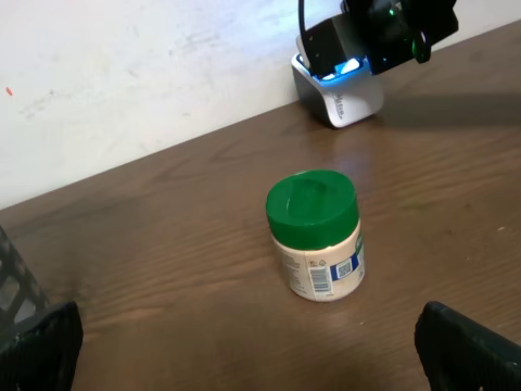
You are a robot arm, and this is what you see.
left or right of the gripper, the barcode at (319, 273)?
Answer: right
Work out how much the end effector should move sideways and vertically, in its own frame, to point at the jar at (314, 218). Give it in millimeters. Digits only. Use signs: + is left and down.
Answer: (-46, 46)
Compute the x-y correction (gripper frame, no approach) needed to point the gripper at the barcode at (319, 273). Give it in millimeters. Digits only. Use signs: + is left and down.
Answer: (-54, 91)
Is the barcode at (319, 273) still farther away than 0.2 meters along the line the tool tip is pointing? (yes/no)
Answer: No
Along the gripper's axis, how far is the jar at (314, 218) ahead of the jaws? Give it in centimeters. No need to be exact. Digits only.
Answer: 14
